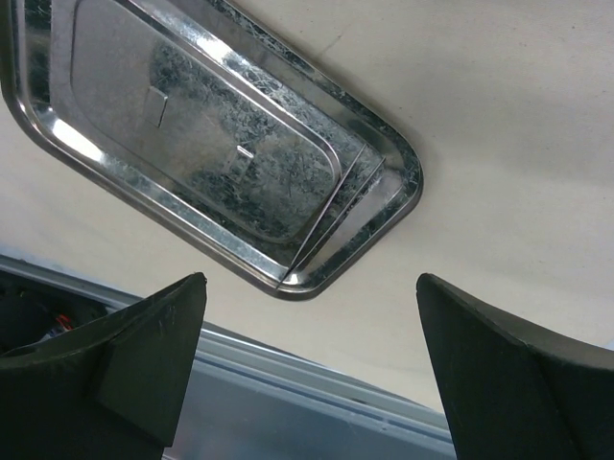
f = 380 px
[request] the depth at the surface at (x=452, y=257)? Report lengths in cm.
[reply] ~22.5 cm
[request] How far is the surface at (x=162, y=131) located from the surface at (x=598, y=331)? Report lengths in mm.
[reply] ~293 mm
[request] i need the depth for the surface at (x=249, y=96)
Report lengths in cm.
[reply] ~19.8 cm
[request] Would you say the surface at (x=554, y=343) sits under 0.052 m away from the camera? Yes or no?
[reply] No
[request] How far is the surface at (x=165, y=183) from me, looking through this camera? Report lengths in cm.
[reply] ~25.7 cm
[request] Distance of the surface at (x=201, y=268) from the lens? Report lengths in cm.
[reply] ~30.9 cm
